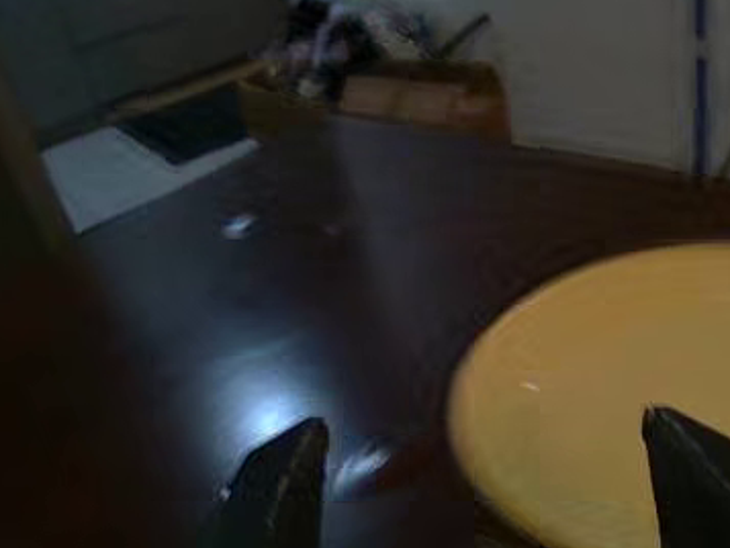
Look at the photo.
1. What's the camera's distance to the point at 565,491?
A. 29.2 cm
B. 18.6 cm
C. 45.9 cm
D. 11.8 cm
A
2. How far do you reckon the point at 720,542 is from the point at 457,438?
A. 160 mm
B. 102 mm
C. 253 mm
C
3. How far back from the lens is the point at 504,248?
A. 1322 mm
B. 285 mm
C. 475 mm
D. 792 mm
C
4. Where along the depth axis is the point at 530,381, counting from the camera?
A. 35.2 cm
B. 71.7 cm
A
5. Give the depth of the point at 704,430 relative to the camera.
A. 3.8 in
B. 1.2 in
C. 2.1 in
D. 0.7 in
A
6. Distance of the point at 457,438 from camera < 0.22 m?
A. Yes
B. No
B
